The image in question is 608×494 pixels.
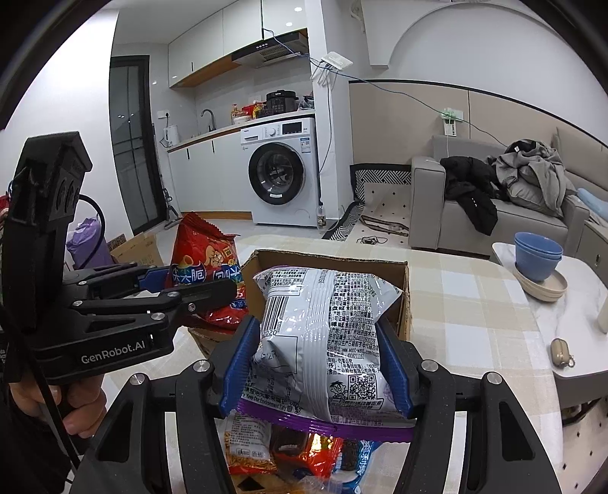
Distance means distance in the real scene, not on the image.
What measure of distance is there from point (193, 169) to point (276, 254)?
2732 millimetres

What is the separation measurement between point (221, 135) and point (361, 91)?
155.2 centimetres

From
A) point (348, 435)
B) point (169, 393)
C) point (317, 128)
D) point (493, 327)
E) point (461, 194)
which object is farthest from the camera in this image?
point (317, 128)

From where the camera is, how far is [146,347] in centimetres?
7.7

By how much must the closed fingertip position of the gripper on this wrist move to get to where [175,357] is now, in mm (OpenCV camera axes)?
(-222, 112, 173)

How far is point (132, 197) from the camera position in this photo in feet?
7.02

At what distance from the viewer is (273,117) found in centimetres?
176.2

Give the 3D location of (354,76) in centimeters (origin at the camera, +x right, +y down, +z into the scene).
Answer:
(41.6, -199.2, 187.0)

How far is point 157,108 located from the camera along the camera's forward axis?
1988 millimetres

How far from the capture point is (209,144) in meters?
2.13

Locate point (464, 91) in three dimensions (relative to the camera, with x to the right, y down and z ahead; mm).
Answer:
(1522, -1758, 1526)

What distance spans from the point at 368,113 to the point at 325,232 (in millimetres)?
1390

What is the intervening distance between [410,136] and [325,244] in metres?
2.11

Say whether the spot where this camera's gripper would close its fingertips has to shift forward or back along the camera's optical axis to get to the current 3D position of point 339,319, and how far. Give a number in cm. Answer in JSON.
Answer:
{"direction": "back", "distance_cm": 2.6}

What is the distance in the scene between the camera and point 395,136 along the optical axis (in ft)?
6.88

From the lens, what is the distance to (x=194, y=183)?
8.124 ft

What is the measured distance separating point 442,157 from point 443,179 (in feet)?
3.77

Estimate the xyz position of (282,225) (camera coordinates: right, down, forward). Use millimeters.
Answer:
(-338, -395, 2363)

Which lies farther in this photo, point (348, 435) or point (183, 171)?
point (183, 171)

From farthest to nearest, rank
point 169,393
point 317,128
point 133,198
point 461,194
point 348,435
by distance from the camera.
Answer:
point 133,198 > point 317,128 > point 461,194 > point 348,435 > point 169,393

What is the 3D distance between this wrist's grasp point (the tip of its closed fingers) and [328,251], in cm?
49.5

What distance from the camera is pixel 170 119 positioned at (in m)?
2.23

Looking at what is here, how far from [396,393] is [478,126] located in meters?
2.72

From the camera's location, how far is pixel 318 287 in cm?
11.7

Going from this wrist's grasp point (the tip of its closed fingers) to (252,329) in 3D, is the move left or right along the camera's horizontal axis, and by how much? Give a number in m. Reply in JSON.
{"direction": "left", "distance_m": 0.029}

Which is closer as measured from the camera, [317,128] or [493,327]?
[493,327]

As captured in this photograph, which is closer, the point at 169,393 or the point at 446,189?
the point at 169,393
